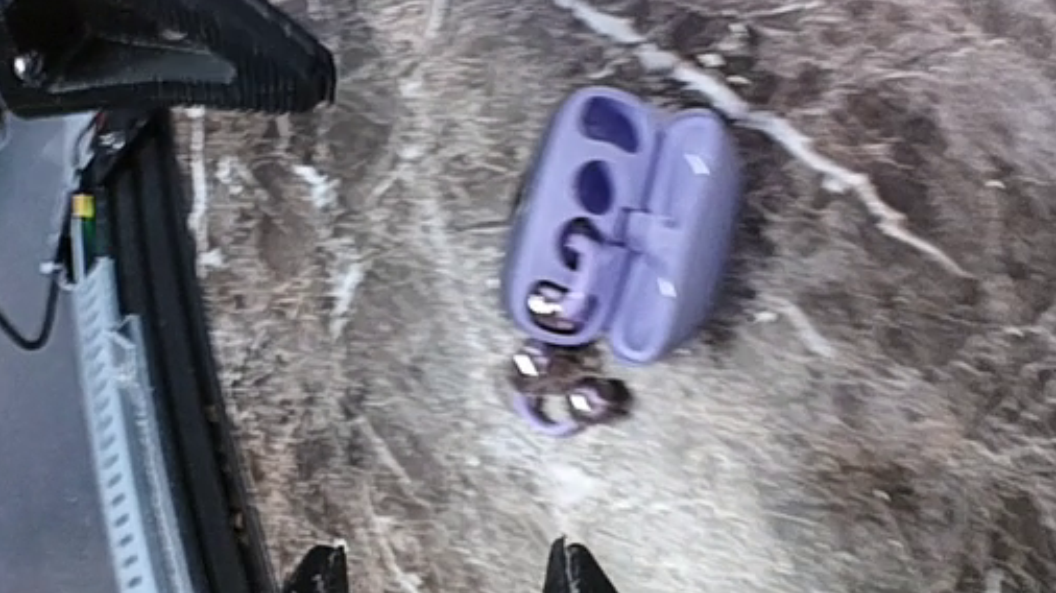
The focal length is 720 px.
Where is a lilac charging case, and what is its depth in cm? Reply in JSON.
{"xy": [627, 207], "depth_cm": 16.9}
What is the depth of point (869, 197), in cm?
14.7
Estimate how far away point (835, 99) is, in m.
0.157
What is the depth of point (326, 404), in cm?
24.4
